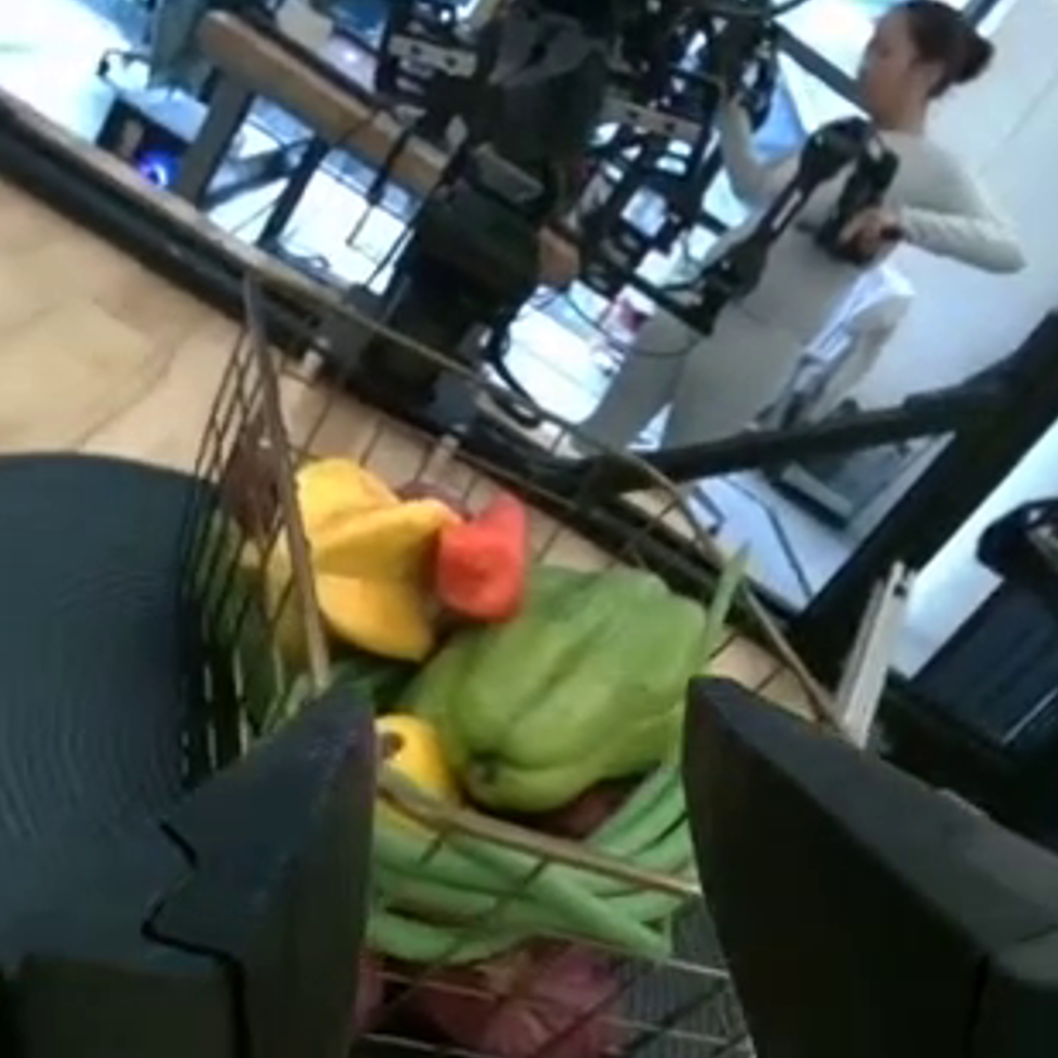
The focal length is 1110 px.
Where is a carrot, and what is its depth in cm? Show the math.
Location: (477, 542)
Edges: (436, 558), (529, 558)
Apparent span = 529 - 436 = 93 px
Real span: about 3.1 cm
Distance from the camera = focal length * real span / apparent span = 1110 * 3.1 / 93 = 37.0 cm
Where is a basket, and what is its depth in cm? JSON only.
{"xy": [556, 1028], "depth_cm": 29.1}
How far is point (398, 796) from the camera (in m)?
0.220
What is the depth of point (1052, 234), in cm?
344.2
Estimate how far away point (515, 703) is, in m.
0.299
